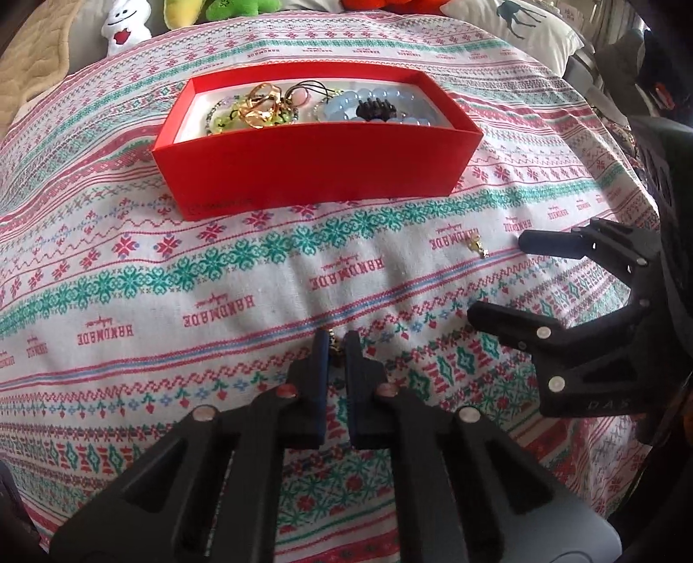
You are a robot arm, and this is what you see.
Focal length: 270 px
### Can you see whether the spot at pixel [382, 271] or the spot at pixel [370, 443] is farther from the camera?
the spot at pixel [382, 271]

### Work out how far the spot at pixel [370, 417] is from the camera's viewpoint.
2.8 inches

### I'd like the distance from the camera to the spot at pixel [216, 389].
4.0 inches

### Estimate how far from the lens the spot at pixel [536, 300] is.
5.3 inches

